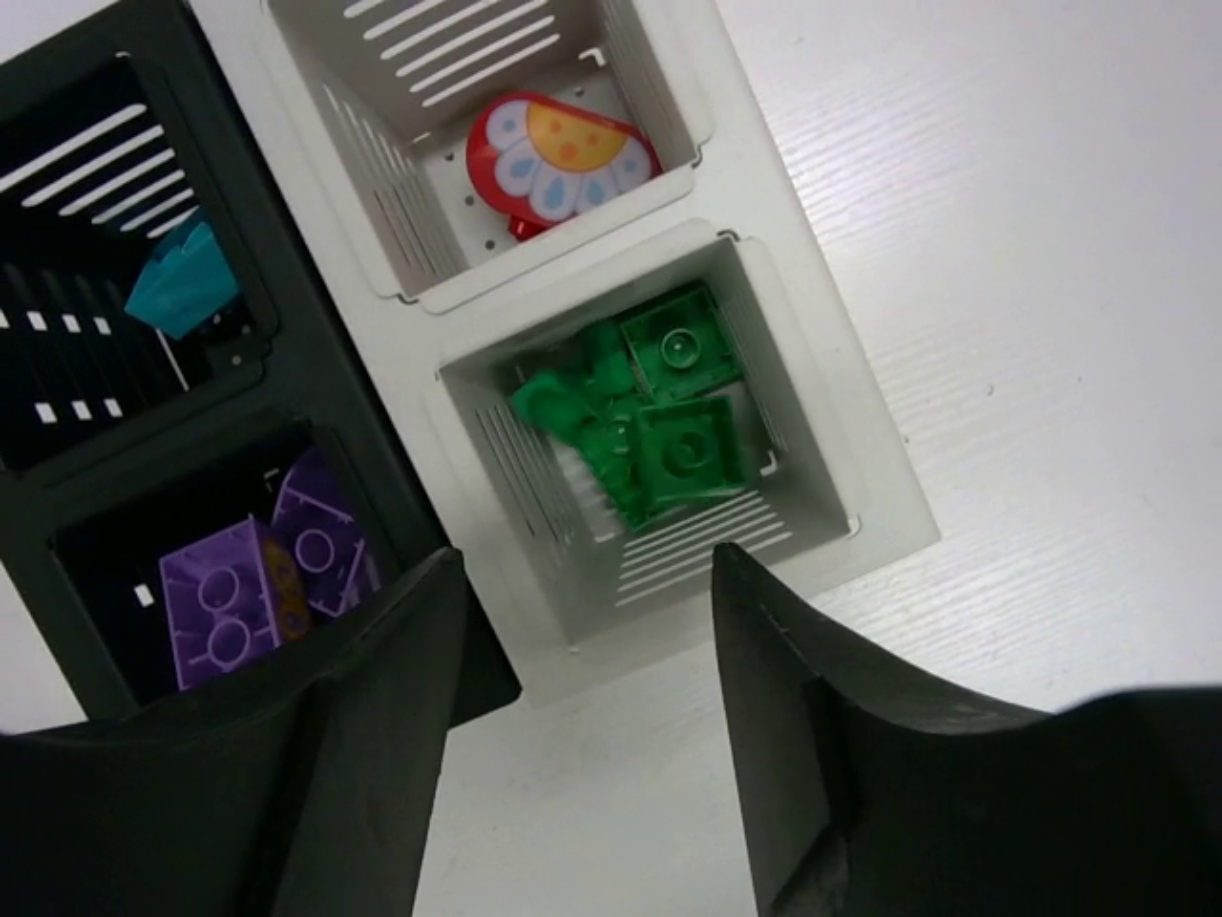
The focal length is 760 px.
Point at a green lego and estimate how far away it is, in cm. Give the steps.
Location: (684, 444)
Opposite edges: (639, 460), (737, 443)
Apparent size = sqrt((737 - 639)**2 + (460 - 443)**2) = 99 px
Physical size ~ 3.6 cm
Distance = focal length * physical size / apparent size = 760 * 3.6 / 99 = 27.6 cm
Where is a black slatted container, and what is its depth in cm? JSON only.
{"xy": [146, 440], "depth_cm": 18.2}
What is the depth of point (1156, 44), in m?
0.277
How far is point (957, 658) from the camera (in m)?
0.310
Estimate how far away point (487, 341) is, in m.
0.174
